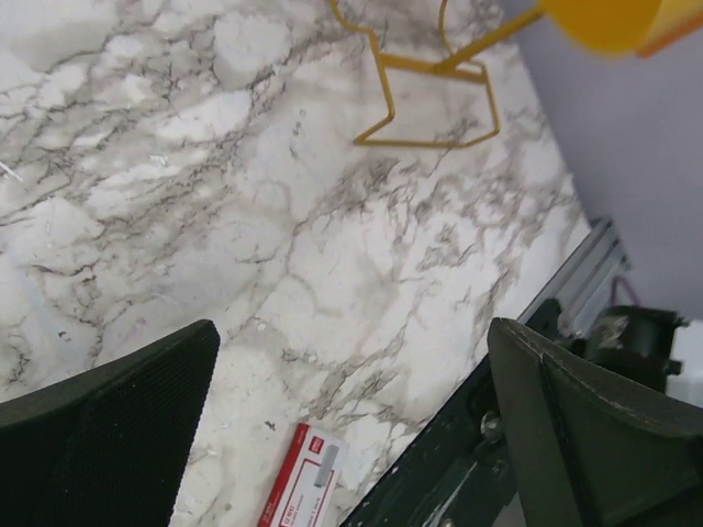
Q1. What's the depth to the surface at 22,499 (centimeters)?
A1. 6.9 centimeters

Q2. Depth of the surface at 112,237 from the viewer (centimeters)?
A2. 27.6 centimeters

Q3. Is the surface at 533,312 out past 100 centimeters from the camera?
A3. No

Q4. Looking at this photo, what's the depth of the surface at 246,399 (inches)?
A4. 12.2 inches

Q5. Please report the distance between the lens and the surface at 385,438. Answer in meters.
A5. 0.372 meters

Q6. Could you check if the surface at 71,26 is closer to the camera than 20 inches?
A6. Yes

